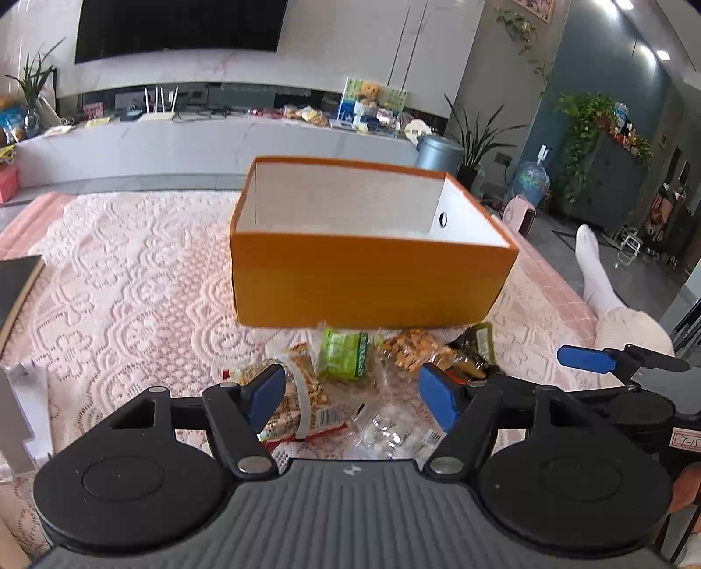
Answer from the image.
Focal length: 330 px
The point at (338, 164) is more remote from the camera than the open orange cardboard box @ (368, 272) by 13.0 cm.
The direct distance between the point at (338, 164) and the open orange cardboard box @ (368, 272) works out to 20.9 cm.
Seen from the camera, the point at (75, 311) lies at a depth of 27.0 cm.
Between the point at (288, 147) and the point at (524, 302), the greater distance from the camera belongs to the point at (288, 147).
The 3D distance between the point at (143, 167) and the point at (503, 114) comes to 232.9 cm.
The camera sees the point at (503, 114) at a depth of 190.6 cm.
